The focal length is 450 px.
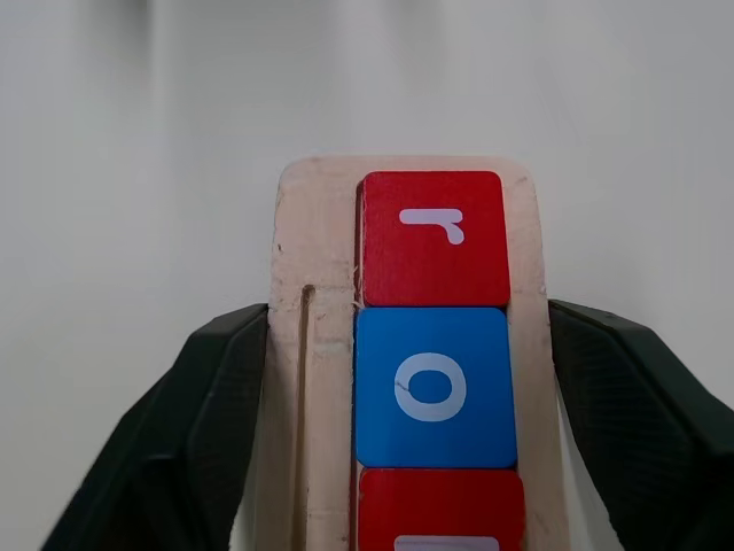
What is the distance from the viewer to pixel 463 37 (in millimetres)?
147

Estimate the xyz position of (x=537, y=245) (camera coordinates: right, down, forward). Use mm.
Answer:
(38, -6, 99)

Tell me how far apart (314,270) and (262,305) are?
1.3cm

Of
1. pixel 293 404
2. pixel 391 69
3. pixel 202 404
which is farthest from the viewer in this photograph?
pixel 391 69

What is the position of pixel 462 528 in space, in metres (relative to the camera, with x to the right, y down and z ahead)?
(0.018, 0.045, 0.079)

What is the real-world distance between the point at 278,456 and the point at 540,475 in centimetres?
4.8

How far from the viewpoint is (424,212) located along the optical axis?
9.6 centimetres

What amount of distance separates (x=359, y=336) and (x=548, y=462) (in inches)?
1.65

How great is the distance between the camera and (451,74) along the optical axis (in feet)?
0.472

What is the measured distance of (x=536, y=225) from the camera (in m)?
0.101

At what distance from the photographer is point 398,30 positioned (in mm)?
148

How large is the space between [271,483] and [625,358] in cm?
6.4

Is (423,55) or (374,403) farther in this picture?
(423,55)

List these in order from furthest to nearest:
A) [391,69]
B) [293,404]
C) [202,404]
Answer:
[391,69] > [293,404] > [202,404]

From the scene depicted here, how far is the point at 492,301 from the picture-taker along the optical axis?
0.091 metres

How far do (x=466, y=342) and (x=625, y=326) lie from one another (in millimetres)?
28

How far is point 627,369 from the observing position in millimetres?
70

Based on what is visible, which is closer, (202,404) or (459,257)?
(202,404)

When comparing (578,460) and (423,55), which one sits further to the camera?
(423,55)

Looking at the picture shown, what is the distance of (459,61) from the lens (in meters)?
0.145

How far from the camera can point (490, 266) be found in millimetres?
93

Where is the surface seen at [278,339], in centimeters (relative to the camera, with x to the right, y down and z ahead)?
(-1.6, 1.3, 9.0)
